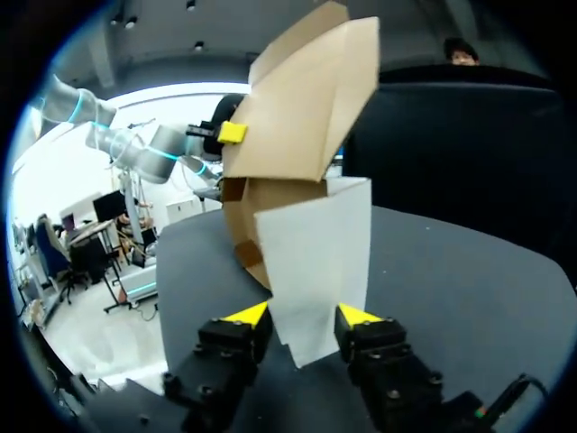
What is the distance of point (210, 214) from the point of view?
0.695m

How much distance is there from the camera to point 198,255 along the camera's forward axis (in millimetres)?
340

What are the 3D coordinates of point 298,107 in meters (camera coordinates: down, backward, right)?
(-0.085, -0.110, -0.002)

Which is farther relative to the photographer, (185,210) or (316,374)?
(185,210)

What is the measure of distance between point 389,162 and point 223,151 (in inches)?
21.79

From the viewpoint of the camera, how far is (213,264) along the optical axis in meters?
0.307

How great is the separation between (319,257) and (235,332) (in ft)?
0.185

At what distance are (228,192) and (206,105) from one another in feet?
10.678

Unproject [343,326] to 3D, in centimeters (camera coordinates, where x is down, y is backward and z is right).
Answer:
(4.9, -8.8, 2.2)

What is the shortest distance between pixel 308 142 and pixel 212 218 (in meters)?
0.605

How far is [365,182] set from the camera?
106 mm

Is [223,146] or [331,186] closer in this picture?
[331,186]

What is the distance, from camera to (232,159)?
7.97 inches

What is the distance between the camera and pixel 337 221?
3.91 inches

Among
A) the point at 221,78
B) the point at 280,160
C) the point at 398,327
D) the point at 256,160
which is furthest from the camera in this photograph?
the point at 221,78

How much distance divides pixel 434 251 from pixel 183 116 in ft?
11.140

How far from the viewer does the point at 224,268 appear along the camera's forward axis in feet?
0.967

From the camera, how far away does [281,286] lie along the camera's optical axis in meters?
0.094

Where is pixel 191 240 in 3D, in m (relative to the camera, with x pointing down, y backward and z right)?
(0.021, -0.426, -0.282)

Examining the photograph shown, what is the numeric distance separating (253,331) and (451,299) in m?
0.238

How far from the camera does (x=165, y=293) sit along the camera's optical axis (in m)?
0.220

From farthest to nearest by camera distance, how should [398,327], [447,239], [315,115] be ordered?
[447,239]
[315,115]
[398,327]

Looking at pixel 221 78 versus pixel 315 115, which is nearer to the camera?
pixel 315 115
